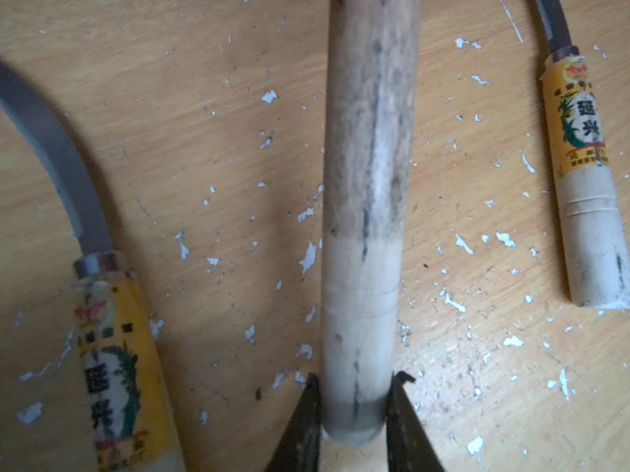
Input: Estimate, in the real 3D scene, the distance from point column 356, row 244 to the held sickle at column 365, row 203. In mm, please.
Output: 10
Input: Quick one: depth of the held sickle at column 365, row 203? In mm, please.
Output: 65
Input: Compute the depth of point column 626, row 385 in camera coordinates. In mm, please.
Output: 121
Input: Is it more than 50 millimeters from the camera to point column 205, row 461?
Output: yep
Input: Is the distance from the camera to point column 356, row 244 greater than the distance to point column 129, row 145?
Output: nope
